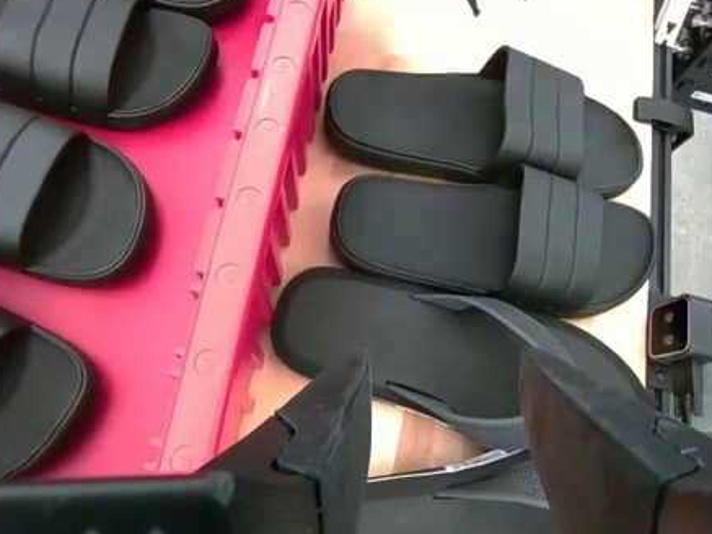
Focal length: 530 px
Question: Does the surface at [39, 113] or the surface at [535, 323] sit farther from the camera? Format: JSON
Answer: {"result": "surface at [39, 113]"}

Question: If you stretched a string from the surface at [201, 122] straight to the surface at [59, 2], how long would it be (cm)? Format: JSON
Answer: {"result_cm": 12.5}

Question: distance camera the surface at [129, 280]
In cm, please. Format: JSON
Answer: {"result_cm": 40.3}

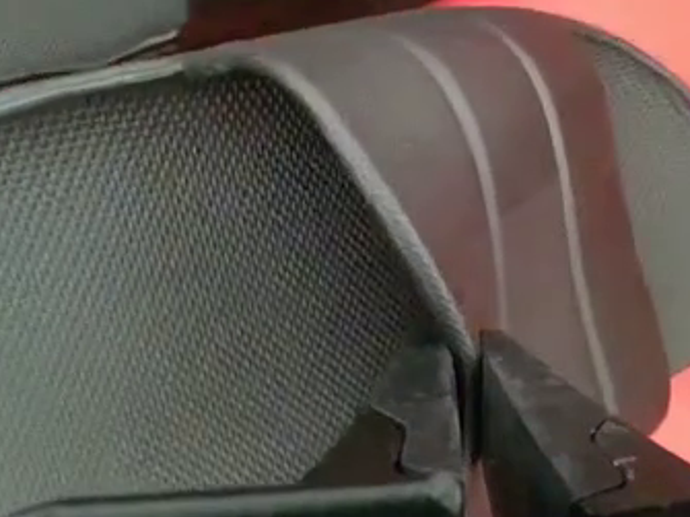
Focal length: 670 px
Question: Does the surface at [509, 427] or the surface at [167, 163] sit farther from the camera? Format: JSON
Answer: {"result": "surface at [167, 163]"}

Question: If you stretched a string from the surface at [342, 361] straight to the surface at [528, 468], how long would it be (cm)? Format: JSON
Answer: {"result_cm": 6.2}

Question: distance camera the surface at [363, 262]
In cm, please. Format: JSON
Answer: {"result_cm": 12.8}

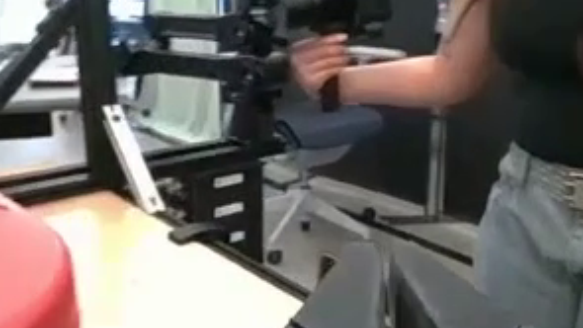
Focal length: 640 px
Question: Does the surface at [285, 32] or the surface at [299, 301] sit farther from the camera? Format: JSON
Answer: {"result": "surface at [285, 32]"}

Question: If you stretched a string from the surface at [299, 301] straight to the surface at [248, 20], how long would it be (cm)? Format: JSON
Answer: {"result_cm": 50.1}

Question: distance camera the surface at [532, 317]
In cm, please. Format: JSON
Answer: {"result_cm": 79.4}

